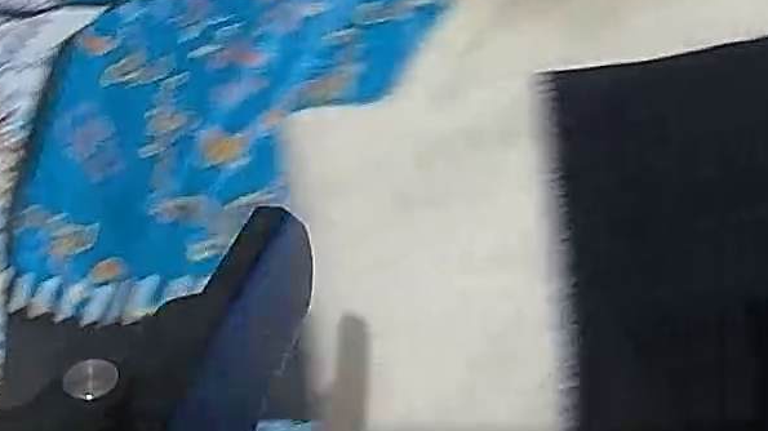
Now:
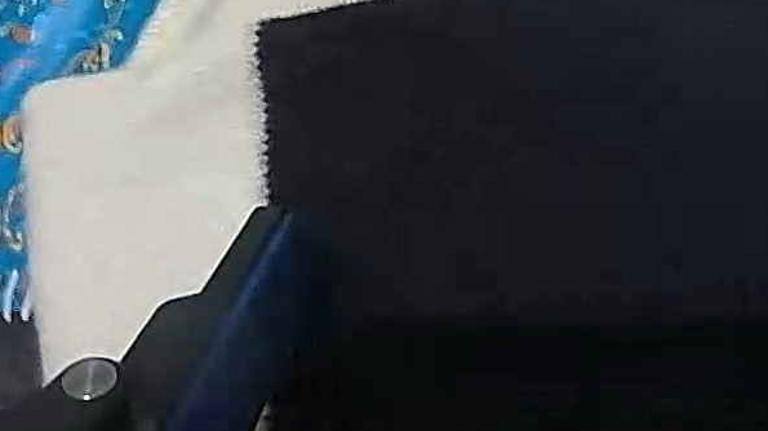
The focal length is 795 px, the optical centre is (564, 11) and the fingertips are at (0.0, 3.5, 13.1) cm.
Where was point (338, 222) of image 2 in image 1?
[614, 248]
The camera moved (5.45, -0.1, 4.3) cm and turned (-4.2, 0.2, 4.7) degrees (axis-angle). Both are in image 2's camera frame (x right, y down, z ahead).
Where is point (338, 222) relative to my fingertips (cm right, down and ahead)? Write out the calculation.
In image 1: (614, 248)
Lens distortion: large, but it has little effect on this depth
Without the rotation = (614, 248) rotated by (4.2, -0.2, -4.7) degrees = (627, 181)
Shift in x = 627 - 338 = 289 px
Pixels from centre = 627 - 564 = 63 px
Depth = (focal length · move right - pixels from centre · move ahead) / shift = (795 · 5.45 - 63 · 4.3) / 289 = (4332.75 - 270.9) / 289 = 4061.85 / 289 = 14.1 cm
Right of the camera ≈ -4.2 cm
Down from the camera ≈ 3.9 cm
Offset = (right, down, depth) - fingertips = (-4.2, 3.9, 14.1) - (0.0, 3.5, 13.1) = (-4.2, 0.4, 1.0) cm
Would the fingertips close on that exact spot? maybe
